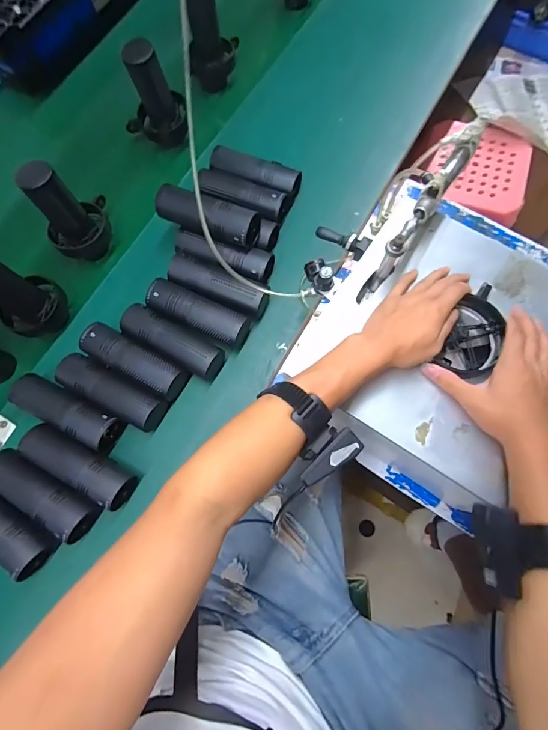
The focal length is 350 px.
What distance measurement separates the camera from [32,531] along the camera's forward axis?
47.4 cm

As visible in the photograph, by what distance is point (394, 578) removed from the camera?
1.140 m

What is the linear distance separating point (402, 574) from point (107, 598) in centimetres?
118.6

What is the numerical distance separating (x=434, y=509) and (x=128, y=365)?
1.652 ft

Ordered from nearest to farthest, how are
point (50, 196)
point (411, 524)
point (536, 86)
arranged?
point (50, 196) → point (411, 524) → point (536, 86)

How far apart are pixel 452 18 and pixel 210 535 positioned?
1093 mm

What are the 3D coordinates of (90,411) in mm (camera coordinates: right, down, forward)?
(-265, 66, 513)

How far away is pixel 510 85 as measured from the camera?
1200 mm

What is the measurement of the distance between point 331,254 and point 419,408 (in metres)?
0.340

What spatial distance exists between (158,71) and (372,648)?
2.994ft

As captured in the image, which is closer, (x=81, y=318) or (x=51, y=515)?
(x=51, y=515)

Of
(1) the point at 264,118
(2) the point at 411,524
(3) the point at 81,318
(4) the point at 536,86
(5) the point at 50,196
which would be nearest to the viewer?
(5) the point at 50,196

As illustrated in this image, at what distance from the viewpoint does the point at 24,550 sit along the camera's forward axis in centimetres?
46.2

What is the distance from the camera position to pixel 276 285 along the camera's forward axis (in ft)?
1.981

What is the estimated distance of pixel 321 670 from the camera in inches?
16.00

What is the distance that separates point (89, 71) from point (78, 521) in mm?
967

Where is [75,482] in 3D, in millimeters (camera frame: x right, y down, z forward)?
(-269, 159, 482)

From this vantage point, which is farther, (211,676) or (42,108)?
(42,108)

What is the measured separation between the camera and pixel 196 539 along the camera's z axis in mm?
261

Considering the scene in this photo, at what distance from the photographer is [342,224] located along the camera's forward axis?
65.0 centimetres

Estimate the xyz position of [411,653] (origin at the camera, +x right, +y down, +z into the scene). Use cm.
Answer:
(16.0, 33.5, 40.9)

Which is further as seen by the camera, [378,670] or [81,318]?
[81,318]

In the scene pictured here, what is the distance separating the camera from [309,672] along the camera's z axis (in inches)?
15.82
